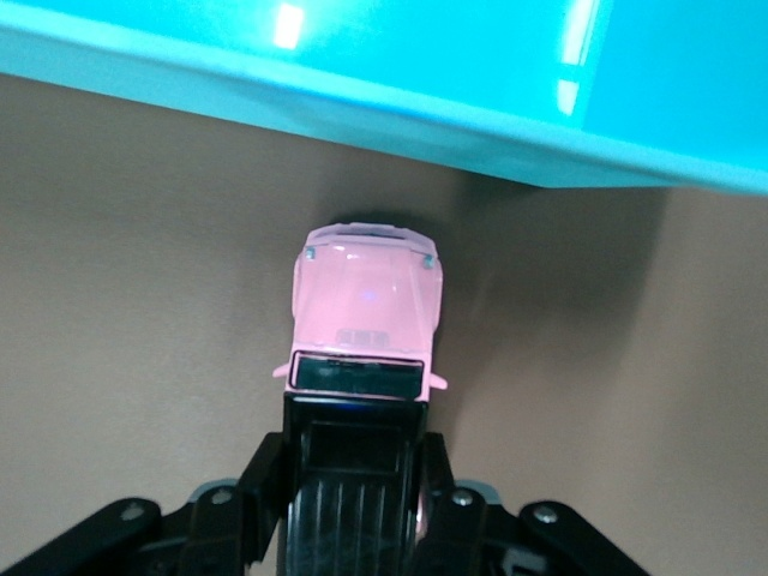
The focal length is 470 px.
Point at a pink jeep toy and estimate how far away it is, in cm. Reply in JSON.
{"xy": [366, 279], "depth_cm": 14.5}
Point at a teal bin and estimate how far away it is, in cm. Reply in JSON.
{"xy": [556, 93], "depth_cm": 18.0}
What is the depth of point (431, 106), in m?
0.09
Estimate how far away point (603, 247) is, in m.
0.19
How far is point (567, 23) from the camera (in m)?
0.18
